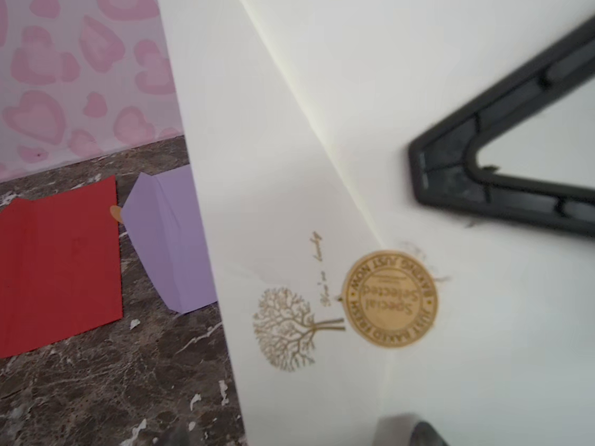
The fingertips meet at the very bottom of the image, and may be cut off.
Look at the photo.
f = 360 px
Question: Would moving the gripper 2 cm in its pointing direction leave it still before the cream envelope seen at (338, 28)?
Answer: Yes.

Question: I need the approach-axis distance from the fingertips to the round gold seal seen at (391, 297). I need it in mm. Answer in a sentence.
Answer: Along where the gripper points, the separation between its tips and the round gold seal seen at (391, 297) is 14 mm.

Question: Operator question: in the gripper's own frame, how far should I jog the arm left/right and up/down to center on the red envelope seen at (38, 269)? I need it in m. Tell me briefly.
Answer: Move 0.29 m to the left and 0.12 m down.

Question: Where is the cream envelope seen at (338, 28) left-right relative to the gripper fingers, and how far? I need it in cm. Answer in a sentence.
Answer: The TCP must translate sideways to align with the cream envelope seen at (338, 28), by 1 cm to the right.

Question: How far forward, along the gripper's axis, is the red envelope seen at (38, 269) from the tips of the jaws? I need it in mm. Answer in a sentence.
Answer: Only counting the approach direction, the red envelope seen at (38, 269) is forward of the fingertip plane by 276 mm.

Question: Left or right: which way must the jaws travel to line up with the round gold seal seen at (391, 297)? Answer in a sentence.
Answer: With the gripper as reference, the round gold seal seen at (391, 297) sits to the right.

